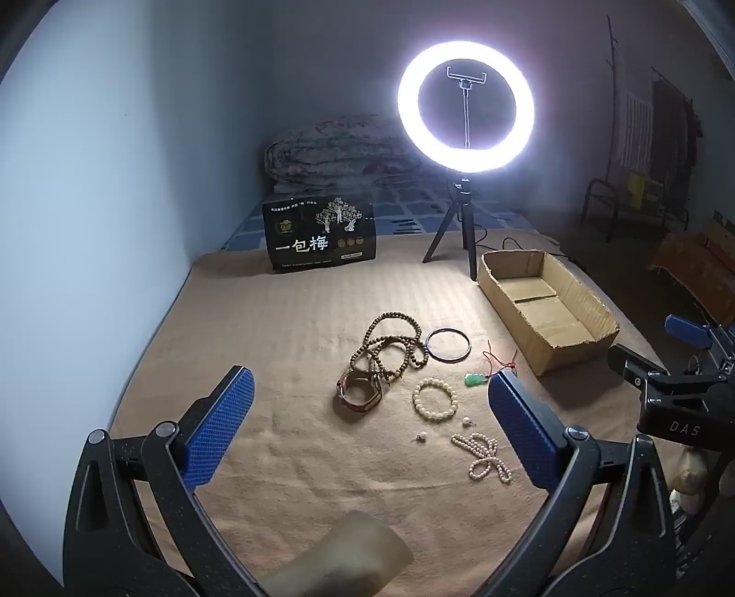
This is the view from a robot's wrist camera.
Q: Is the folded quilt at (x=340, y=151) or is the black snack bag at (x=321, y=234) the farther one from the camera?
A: folded quilt
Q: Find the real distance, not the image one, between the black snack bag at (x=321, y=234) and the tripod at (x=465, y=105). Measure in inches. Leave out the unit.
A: 15.3
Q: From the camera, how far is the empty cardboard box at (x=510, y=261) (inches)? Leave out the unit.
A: 20.3
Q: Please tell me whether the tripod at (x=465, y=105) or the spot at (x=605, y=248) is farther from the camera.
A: spot at (x=605, y=248)
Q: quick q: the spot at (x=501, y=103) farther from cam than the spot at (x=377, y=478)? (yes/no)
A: Yes.
